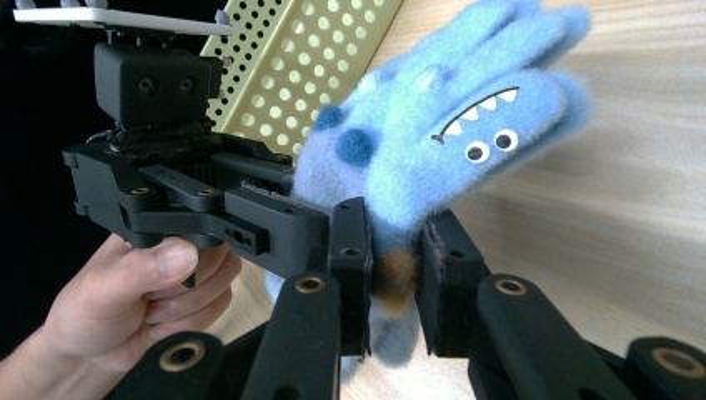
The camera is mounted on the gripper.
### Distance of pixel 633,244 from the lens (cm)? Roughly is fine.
13 cm

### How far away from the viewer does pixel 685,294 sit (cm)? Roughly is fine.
12 cm

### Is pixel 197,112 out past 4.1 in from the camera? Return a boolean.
true

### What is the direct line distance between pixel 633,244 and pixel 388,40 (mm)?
232 mm

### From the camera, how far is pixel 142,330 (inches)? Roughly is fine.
7 in

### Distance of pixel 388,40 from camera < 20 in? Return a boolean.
true

